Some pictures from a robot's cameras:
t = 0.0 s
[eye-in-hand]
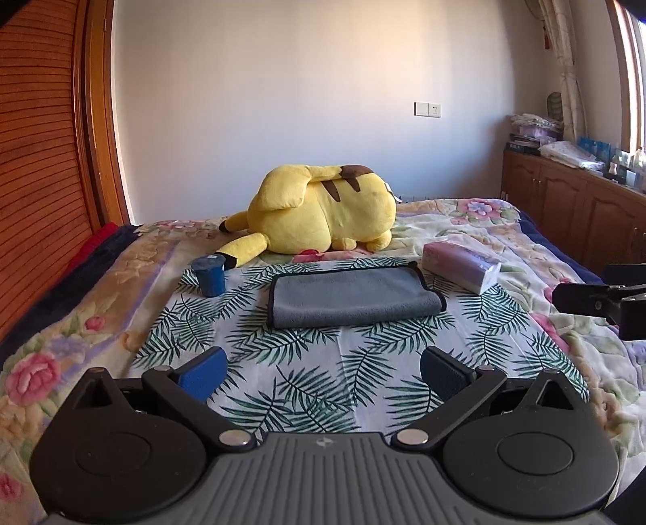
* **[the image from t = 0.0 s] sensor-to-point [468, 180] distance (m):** 1.67
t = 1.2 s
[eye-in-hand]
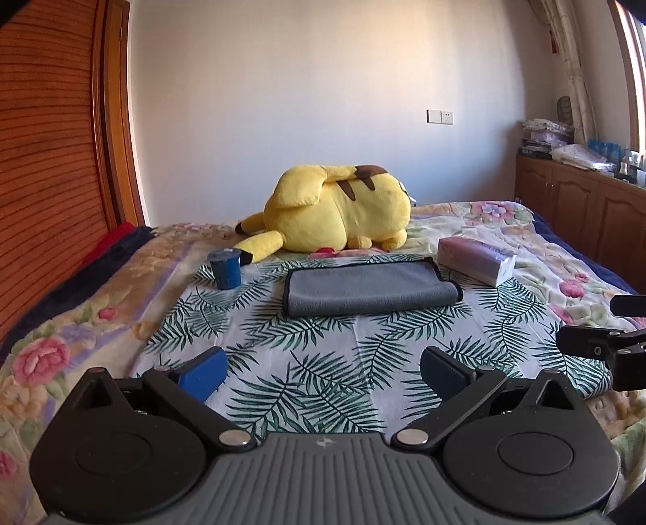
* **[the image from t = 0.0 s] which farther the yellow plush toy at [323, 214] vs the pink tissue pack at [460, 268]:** yellow plush toy
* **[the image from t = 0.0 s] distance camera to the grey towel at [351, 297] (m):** 0.51
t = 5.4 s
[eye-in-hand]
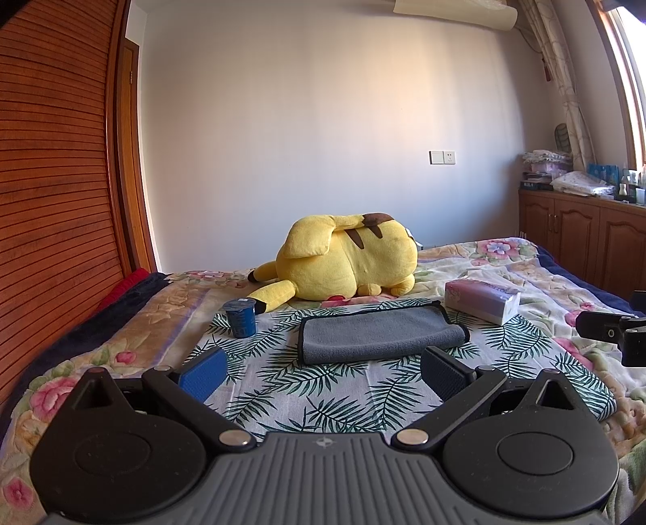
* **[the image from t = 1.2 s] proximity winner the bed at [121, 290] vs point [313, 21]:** bed at [121, 290]
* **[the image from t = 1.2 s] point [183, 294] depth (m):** 0.51
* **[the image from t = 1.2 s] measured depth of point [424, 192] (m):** 1.68
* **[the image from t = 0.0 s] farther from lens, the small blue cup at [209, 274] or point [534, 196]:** point [534, 196]
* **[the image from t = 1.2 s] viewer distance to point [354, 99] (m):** 1.44
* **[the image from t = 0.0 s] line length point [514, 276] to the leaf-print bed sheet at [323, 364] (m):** 0.51
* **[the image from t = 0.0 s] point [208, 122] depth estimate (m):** 1.42
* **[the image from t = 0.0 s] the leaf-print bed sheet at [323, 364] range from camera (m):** 0.38
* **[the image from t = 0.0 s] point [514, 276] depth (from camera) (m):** 0.61
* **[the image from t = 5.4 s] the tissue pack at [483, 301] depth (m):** 0.53
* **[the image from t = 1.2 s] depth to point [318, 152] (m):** 1.58
